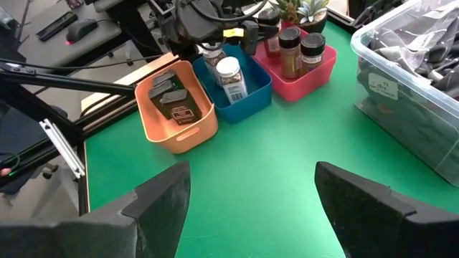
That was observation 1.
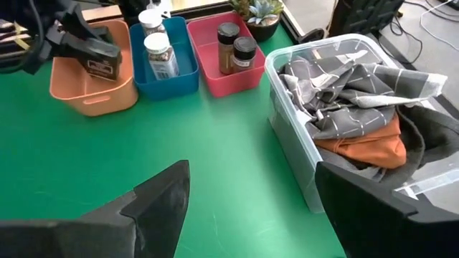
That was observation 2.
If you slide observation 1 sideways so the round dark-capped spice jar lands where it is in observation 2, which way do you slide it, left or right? left
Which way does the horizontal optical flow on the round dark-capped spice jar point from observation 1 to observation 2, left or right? left
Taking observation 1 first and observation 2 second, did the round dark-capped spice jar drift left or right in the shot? left
